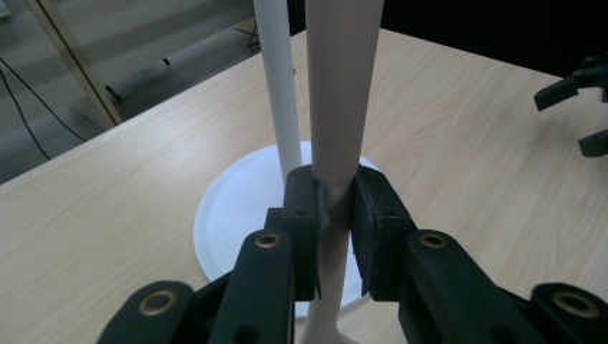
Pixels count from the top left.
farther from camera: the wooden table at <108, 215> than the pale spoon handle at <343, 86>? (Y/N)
Y
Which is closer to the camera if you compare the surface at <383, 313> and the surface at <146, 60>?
the surface at <383, 313>
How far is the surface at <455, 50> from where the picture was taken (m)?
approx. 0.548m
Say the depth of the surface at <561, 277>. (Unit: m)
approx. 0.269m
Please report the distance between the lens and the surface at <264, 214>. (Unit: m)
approx. 0.317m
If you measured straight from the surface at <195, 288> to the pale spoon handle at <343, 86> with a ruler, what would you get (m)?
approx. 0.258m
